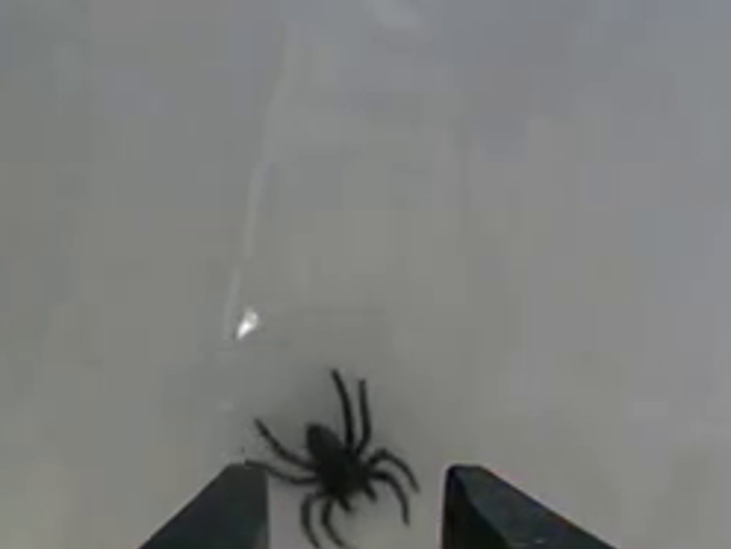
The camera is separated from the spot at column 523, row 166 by 19.0 cm.
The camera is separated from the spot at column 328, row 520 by 18.0 cm.
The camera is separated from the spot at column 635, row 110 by 19.3 cm.
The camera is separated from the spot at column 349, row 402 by 18.3 cm.
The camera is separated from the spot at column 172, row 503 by 17.9 cm.
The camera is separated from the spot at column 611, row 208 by 19.0 cm.
